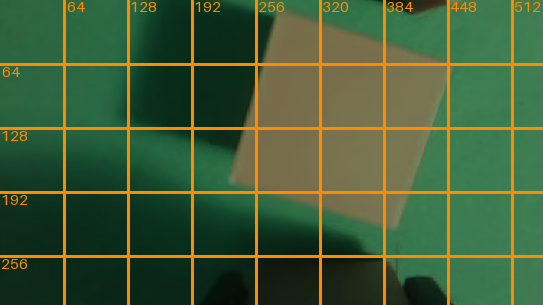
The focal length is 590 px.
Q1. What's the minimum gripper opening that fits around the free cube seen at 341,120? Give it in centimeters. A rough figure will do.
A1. around 3 centimetres

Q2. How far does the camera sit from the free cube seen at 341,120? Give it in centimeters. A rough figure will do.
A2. around 10 centimetres

